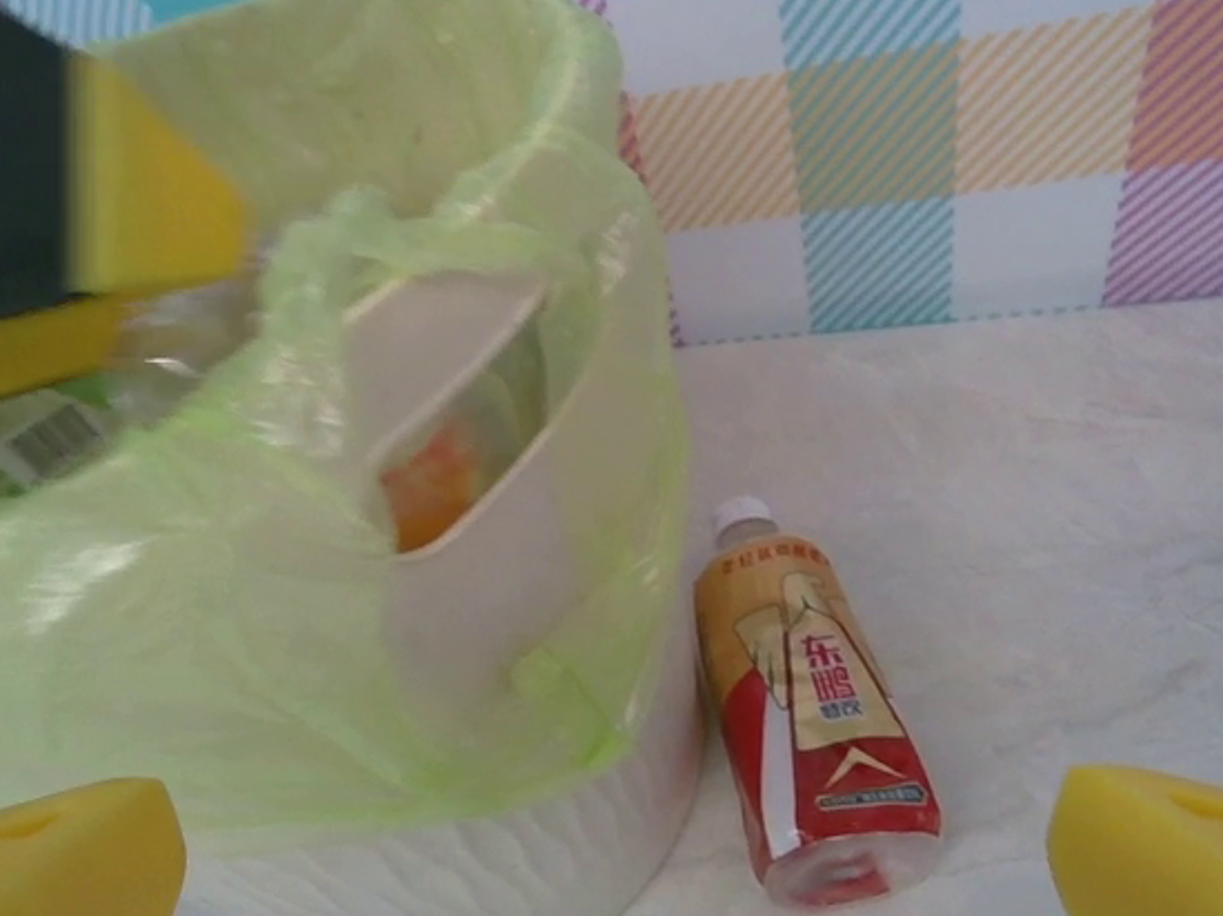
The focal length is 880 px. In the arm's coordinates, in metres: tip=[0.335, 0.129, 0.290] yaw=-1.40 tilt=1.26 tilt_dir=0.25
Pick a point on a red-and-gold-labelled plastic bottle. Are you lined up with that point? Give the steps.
Red-and-gold-labelled plastic bottle: at (819, 719)
Where the gripper would land if it went straight down: below the picture
Offset right in the picture ≈ 0.030 m
Offset up in the picture ≈ 0.130 m
Picture right, in the arm's axes = (cos(yaw), sin(yaw)) = (cos(-1.40), sin(-1.40)) = (0.170, -0.985)
Picture up, in the arm's axes = (-sin(yaw), cos(yaw)) = (0.985, 0.170)
Move = offset right × picture right + offset up × picture up = 0.030 × (0.170, -0.985) + 0.130 × (0.985, 0.170) = (0.133, -0.007) m
Goal = tip + move = (0.335, 0.129) + (0.133, -0.007) = (0.468, 0.122) m
Length of the move = √(0.133² + (-0.007)²) = 0.133 m
Lined up (within 0.02 m)? 0.133 ≥ 0.02, so no
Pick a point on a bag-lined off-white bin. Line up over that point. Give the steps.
Bag-lined off-white bin: at (485, 585)
Where the gripper would land if it went straight down: below the picture
Offset right in the picture ≈ -0.040 m
Offset up in the picture ≈ 0.080 m
Picture right, in the arm's axes = (cos(yaw), sin(yaw)) = (cos(-1.40), sin(-1.40)) = (0.170, -0.985)
Picture up, in the arm's axes = (-sin(yaw), cos(yaw)) = (0.985, 0.170)
Move = offset right × picture right + offset up × picture up = -0.040 × (0.170, -0.985) + 0.080 × (0.985, 0.170) = (0.072, 0.053) m
Goal = tip + move = (0.335, 0.129) + (0.072, 0.053) = (0.407, 0.182) m
Length of the move = √(0.072² + 0.053²) = 0.089 m
Lined up to begin with (within 0.02 m)? 0.089 ≥ 0.02, so no
